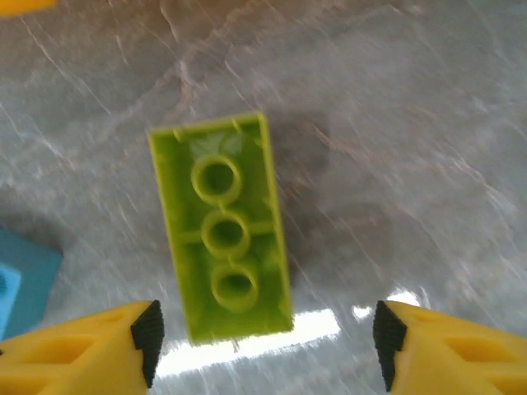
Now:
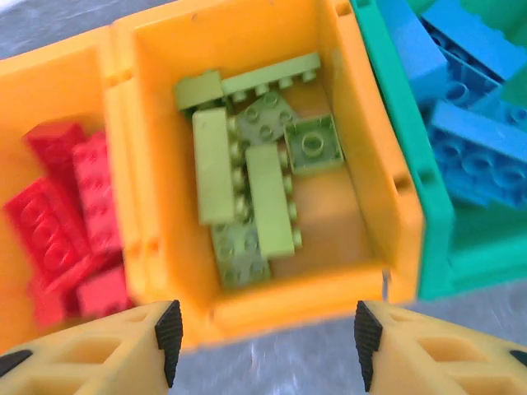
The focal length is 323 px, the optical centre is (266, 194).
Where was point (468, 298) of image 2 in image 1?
out of view
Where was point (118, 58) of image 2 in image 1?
out of view
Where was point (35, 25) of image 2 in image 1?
out of view
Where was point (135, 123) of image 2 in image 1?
out of view
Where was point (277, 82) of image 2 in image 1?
out of view
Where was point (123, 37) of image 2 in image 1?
out of view
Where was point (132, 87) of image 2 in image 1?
out of view
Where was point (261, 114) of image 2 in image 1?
out of view
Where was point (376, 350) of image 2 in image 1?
on the gripper
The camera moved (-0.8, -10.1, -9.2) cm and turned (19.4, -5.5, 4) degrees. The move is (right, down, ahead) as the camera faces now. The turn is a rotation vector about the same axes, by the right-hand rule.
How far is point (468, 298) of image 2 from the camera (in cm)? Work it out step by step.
Match in image 1: out of view, so can't triangulate
Estimated depth: about 19.3 cm
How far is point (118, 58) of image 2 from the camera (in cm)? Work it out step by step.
Match in image 1: out of view, so can't triangulate
Estimated depth: about 16.5 cm
